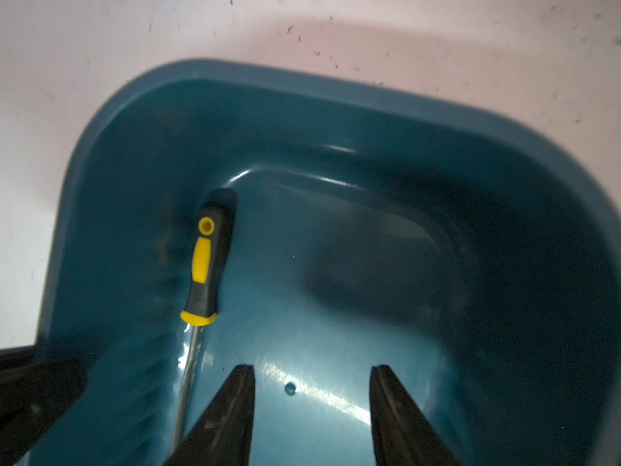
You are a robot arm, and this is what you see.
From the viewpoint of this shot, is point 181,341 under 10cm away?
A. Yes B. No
B. No

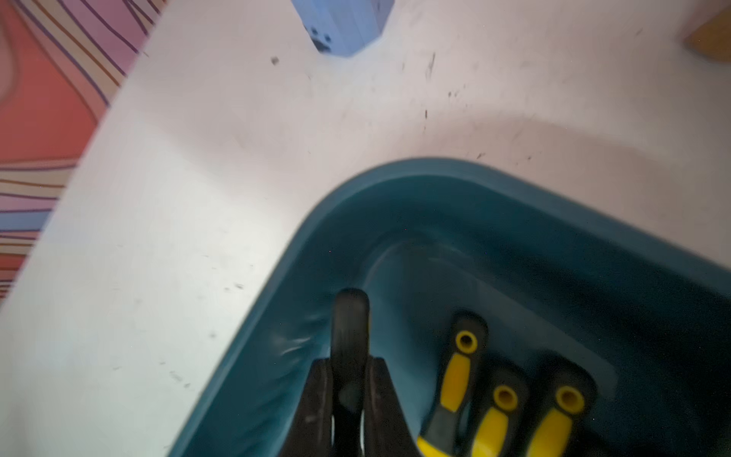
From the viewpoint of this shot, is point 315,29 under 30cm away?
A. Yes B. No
A. Yes

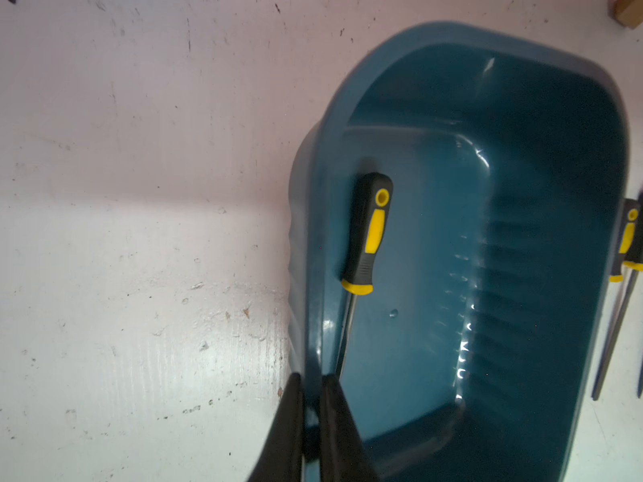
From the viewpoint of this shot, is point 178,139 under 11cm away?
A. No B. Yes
A. No

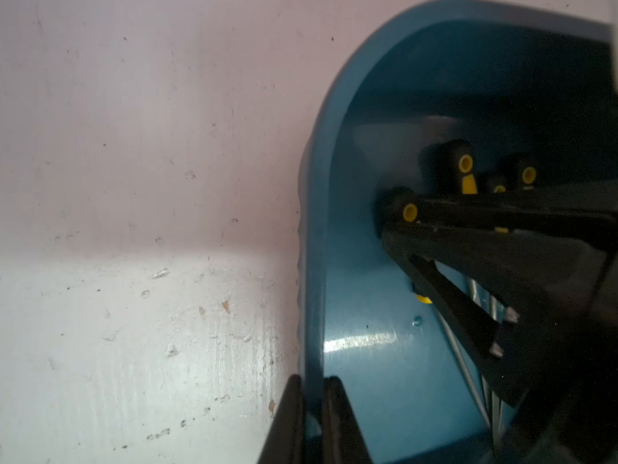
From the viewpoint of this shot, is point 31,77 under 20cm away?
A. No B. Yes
B. Yes

